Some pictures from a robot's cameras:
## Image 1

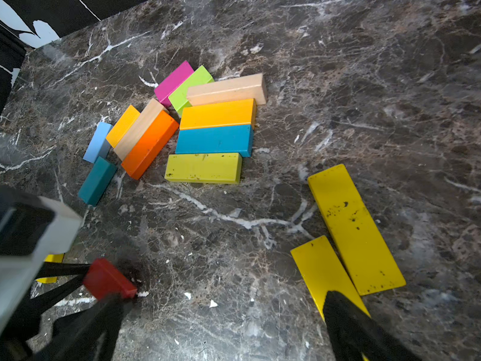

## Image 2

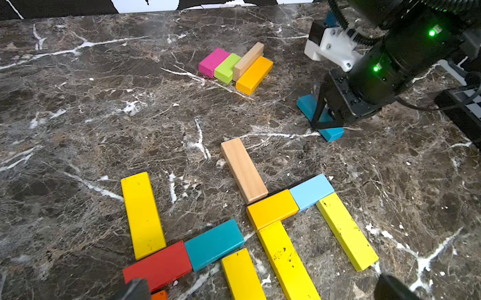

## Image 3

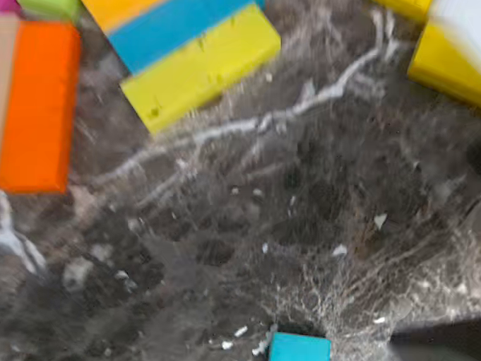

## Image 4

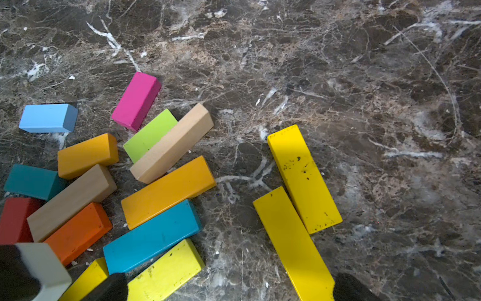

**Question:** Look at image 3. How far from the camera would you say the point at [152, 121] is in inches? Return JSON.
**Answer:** {"result_in": 10.6}

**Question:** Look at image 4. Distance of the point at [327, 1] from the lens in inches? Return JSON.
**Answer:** {"result_in": 10.5}

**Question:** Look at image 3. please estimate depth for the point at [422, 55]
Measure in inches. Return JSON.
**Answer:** {"result_in": 10.5}

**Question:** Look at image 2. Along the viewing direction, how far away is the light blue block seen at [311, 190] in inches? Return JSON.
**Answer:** {"result_in": 12.0}

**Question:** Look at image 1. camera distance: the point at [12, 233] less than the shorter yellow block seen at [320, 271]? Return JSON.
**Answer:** {"result": true}

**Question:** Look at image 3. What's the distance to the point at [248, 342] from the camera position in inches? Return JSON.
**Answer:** {"result_in": 9.7}

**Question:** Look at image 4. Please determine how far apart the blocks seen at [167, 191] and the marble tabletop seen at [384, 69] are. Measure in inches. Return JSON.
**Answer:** {"result_in": 9.9}

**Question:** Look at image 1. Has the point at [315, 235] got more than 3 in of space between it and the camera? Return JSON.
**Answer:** {"result": true}

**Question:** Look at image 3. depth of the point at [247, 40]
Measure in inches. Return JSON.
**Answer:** {"result_in": 10.9}

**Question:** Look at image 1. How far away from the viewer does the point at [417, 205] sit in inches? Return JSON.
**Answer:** {"result_in": 6.7}

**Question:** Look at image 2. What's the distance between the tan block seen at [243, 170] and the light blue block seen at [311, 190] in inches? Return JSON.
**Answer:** {"result_in": 3.8}

